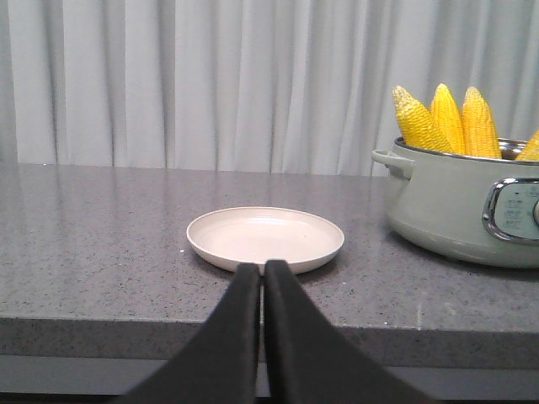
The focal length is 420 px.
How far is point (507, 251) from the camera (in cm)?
46.8
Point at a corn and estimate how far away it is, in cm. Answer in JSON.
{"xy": [482, 143], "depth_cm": 61.3}
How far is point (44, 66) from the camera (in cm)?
93.7
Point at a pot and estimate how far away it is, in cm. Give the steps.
Location: (466, 208)
Edge pixels: (454, 258), (455, 154)
Span in pixels = √((455 − 454)² + (258 − 154)²) = 104 px
True span ≈ 12.3 cm
Depth = focal length × true span / span in pixels = 420 × 12.3 / 104 = 49.7 cm
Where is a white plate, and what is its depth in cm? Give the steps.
Location: (232, 236)
Edge pixels: (189, 240), (344, 240)
Span in pixels = 344 − 189 = 155 px
True span ≈ 18.8 cm
Depth = focal length × true span / span in pixels = 420 × 18.8 / 155 = 50.9 cm
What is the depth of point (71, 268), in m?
0.464
